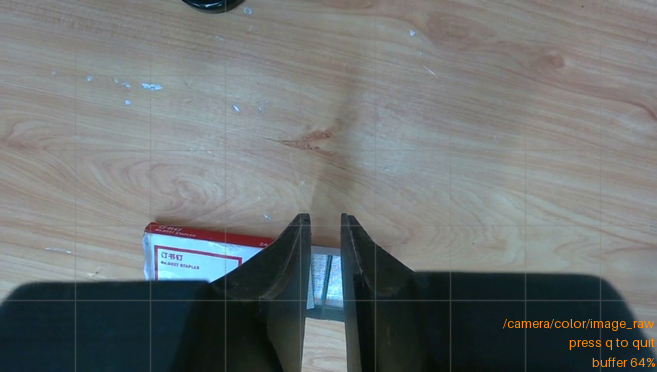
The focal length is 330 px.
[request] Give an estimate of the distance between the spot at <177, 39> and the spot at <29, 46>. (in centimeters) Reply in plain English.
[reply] That's roughly 6.4 centimetres.
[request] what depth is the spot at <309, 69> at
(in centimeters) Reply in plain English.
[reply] 14.4 centimetres or so.
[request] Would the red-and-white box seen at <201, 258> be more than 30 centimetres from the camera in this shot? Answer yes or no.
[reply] no
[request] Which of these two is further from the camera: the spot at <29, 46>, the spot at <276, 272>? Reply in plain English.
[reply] The spot at <29, 46> is further.
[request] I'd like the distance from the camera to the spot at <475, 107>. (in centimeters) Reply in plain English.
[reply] The depth is 14.9 centimetres.
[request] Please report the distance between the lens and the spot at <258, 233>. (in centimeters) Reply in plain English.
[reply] The depth is 16.9 centimetres.
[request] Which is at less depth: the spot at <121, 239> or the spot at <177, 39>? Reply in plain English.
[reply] The spot at <177, 39> is in front.
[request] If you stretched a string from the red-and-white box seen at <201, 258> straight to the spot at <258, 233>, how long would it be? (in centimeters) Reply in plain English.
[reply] 2.9 centimetres or so.
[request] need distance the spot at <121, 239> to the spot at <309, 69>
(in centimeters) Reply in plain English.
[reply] Around 12.8 centimetres.
